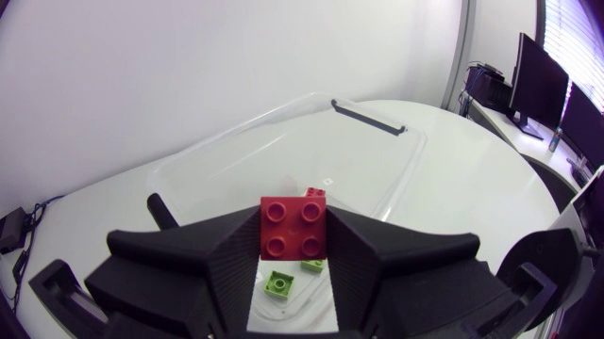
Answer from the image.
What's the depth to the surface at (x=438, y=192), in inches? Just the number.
15.1
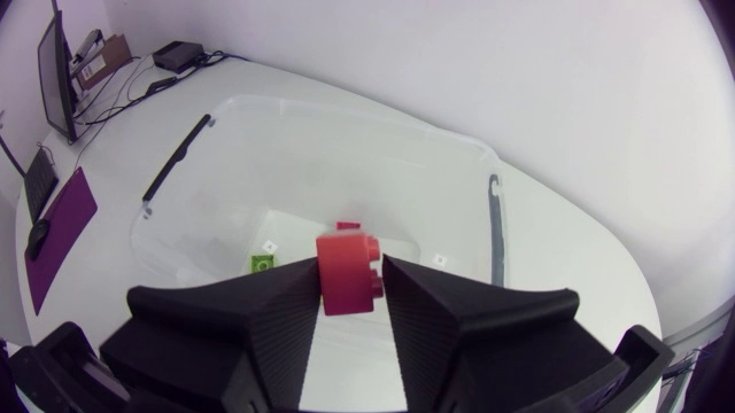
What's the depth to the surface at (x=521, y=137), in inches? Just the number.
16.3
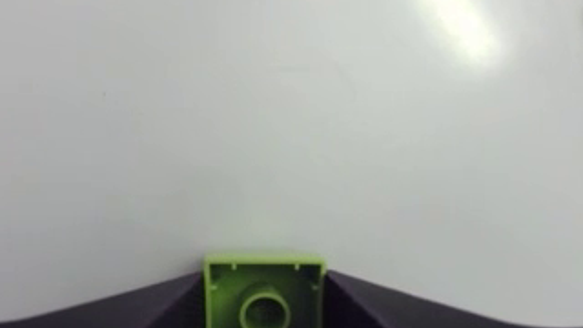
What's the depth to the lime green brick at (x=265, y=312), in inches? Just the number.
4.1
